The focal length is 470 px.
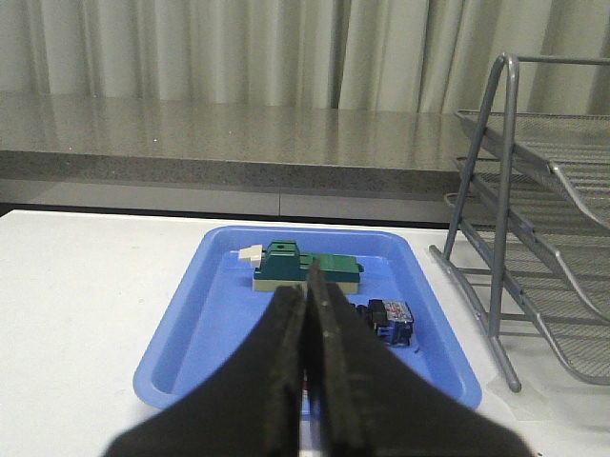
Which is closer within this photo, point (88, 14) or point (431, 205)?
point (431, 205)

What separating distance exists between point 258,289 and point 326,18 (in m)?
0.940

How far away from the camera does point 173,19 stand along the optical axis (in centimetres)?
129.4

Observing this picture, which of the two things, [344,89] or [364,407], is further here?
[344,89]

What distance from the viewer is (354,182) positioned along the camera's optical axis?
0.723 m

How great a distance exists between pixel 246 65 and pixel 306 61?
174 millimetres

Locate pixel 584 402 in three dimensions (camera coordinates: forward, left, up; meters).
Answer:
(0.394, -0.234, -0.163)

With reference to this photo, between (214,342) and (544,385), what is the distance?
11.71 inches

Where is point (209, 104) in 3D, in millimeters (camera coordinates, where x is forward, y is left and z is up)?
(1298, 268, 286)

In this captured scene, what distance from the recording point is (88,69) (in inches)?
52.85

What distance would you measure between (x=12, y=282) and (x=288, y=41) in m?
0.973

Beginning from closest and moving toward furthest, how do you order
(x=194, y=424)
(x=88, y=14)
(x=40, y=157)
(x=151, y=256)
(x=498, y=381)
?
(x=194, y=424) < (x=498, y=381) < (x=151, y=256) < (x=40, y=157) < (x=88, y=14)

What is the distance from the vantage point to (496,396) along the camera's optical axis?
39.7 cm

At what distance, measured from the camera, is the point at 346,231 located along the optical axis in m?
0.635

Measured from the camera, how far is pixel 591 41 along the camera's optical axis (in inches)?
49.62

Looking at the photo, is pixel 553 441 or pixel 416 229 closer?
pixel 553 441

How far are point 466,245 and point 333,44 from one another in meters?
0.807

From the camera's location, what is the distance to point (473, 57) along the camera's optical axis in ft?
4.265

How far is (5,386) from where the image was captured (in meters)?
0.384

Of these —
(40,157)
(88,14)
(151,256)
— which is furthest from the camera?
(88,14)

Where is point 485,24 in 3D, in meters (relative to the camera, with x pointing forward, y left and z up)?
(1.284, -0.490, 0.499)

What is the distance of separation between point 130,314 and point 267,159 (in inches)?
13.11

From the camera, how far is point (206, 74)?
1339mm
